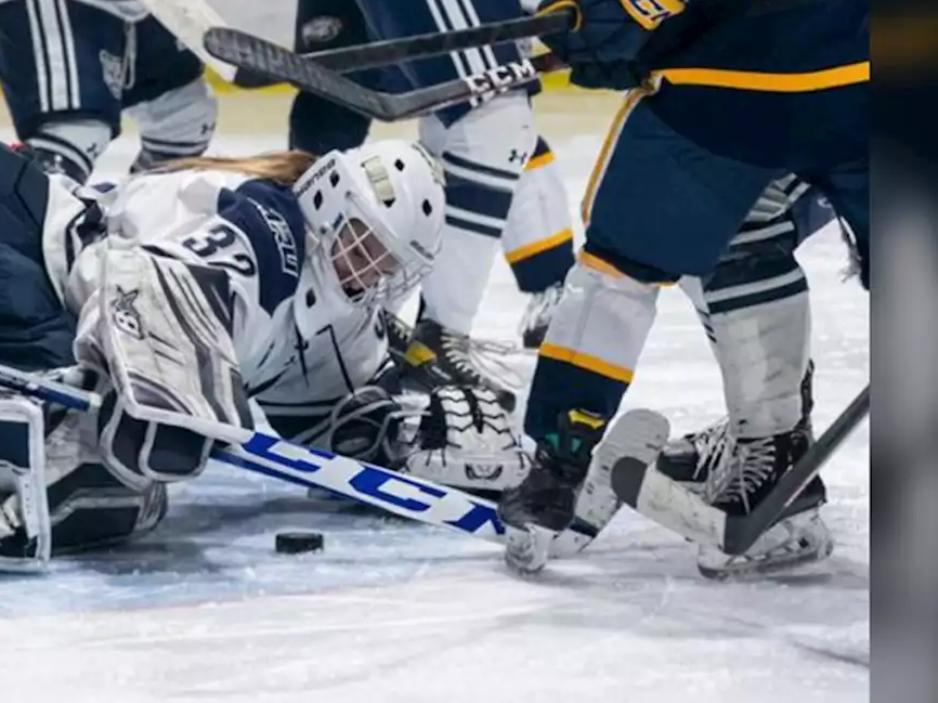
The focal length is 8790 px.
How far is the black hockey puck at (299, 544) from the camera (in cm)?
1204.1
